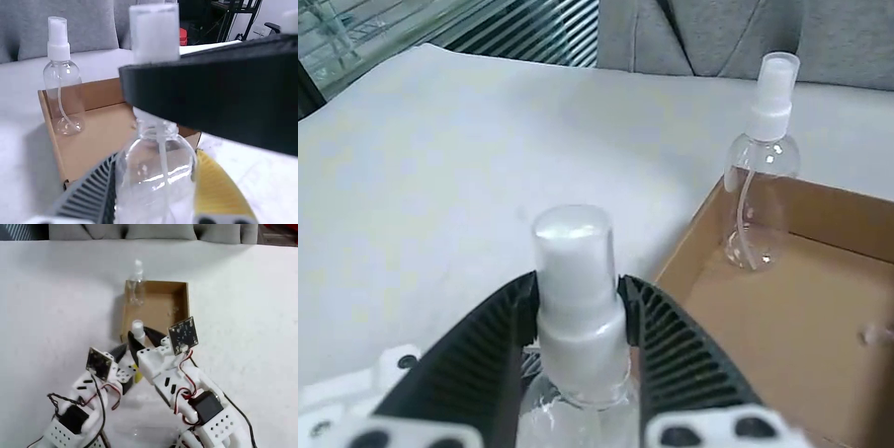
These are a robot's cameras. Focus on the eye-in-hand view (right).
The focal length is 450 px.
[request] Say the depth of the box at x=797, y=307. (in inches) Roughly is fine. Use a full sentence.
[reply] Relative to the camera, the box at x=797, y=307 sits at a depth of 11 inches.
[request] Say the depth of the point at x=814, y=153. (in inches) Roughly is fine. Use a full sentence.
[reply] Relative to the camera, the point at x=814, y=153 sits at a depth of 15 inches.
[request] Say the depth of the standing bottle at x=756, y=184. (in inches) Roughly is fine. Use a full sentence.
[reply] Relative to the camera, the standing bottle at x=756, y=184 sits at a depth of 11 inches.
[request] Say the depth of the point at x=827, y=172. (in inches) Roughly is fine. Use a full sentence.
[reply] Relative to the camera, the point at x=827, y=172 sits at a depth of 14 inches.
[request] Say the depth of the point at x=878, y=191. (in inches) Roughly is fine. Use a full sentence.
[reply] Relative to the camera, the point at x=878, y=191 sits at a depth of 13 inches.
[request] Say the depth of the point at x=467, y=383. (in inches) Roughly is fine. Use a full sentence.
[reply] Relative to the camera, the point at x=467, y=383 sits at a depth of 3 inches.
